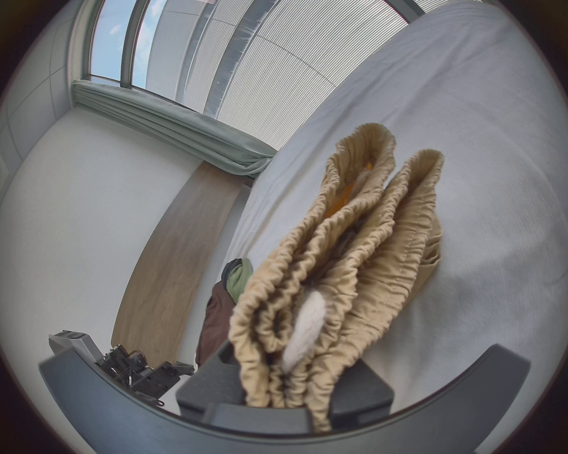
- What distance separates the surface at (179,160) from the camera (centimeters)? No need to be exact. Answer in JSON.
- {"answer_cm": 104}
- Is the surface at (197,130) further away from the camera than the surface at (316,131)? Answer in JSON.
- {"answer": true}
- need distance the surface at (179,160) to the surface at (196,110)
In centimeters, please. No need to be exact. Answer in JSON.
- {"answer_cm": 42}
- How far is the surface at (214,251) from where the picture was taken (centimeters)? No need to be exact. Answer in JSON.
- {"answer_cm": 93}
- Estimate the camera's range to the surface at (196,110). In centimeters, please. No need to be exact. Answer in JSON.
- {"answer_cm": 88}
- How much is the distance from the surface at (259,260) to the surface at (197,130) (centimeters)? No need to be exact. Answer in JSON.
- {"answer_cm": 108}
